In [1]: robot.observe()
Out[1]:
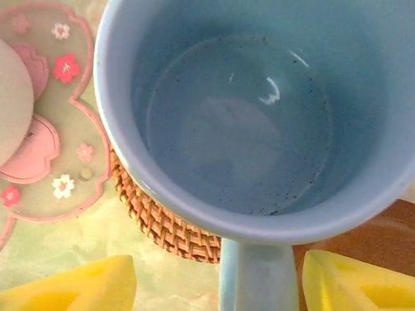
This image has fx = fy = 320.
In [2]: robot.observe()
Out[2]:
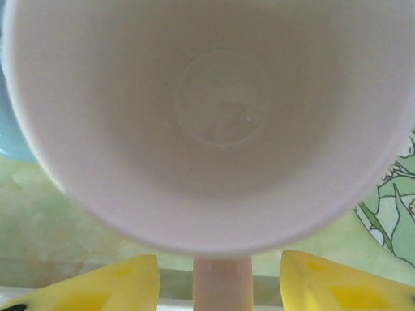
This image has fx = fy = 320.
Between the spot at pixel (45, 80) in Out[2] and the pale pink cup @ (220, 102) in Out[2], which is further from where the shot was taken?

pale pink cup @ (220, 102) in Out[2]

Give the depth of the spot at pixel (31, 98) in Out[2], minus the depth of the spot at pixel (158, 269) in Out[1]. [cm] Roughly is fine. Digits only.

-10

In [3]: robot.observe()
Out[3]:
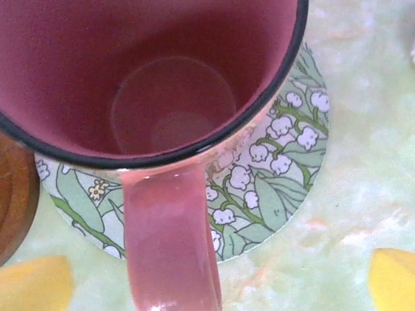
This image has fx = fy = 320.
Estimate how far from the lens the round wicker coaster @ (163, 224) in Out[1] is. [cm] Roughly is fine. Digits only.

16

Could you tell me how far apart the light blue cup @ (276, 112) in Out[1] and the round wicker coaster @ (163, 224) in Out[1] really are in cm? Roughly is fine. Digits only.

8

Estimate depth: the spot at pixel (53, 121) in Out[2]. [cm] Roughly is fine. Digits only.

7

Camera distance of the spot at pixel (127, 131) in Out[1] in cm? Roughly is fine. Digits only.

8

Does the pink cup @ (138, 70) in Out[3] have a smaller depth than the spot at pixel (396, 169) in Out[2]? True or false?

false

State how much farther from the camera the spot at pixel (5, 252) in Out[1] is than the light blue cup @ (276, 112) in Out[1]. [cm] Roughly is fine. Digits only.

3

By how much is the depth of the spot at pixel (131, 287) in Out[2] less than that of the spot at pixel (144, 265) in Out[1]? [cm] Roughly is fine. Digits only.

9

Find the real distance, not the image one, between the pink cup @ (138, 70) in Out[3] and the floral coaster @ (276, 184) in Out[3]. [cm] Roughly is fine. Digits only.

11

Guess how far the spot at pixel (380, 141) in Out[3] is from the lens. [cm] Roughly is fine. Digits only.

19

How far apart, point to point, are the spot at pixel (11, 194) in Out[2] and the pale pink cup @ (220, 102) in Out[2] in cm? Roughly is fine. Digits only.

13

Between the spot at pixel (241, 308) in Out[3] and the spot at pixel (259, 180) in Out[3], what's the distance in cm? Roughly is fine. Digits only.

7

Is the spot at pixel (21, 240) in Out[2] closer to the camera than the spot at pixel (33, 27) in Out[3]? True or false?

false

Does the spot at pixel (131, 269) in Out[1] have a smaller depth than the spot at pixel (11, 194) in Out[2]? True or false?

true

